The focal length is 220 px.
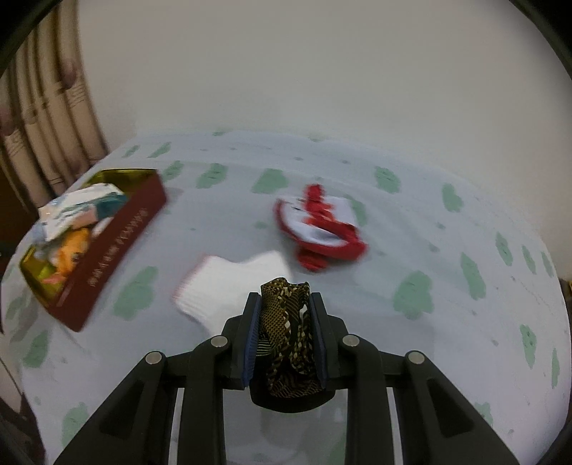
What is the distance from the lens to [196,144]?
409 mm

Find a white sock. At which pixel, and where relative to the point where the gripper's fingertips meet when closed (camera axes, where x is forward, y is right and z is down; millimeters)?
[229,286], offset (43, -45, -2)

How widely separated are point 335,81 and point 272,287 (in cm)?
36.5

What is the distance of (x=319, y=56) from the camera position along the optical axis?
272 millimetres

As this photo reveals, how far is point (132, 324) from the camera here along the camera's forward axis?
0.170 m

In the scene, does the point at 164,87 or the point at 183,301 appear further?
the point at 164,87

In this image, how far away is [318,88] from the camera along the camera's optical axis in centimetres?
31.9

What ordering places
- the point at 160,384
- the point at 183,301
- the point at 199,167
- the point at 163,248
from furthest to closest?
the point at 199,167, the point at 163,248, the point at 183,301, the point at 160,384

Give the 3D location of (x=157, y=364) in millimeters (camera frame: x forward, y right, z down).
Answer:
(61, -45, 43)

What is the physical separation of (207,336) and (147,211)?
0.621 ft

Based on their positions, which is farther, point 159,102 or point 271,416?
point 159,102

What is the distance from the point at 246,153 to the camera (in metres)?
0.367

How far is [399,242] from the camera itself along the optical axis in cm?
23.4

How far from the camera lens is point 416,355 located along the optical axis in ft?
0.209

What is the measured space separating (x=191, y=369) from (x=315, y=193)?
21.9 cm

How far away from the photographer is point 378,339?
0.542 feet

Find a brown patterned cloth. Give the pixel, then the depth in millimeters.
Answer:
[286,333], 97 millimeters

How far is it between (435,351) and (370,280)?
0.327 ft

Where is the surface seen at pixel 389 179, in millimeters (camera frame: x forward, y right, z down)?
(314, 169, -102)
